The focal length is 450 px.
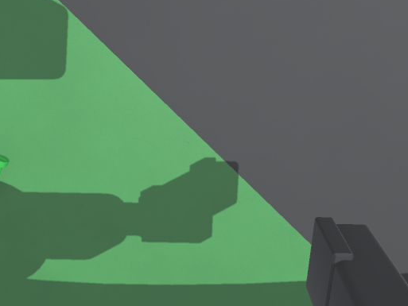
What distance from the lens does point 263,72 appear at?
7.17 inches

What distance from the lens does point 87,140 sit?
0.625 ft

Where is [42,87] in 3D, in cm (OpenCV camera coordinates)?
(-6.6, -2.7, 18.1)

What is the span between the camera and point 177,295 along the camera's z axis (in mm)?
222

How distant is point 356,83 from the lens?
18.5 centimetres

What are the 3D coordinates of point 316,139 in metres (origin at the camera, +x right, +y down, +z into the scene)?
(0.047, -0.006, 0.194)

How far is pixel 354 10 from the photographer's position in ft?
0.572

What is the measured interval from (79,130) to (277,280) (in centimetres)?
11.6

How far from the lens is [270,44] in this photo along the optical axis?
17.8 centimetres

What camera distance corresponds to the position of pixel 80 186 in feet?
0.651

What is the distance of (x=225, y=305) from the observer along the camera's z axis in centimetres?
22.5

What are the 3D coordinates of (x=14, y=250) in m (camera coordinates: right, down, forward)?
(-0.089, 0.045, 0.210)

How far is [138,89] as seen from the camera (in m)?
0.183
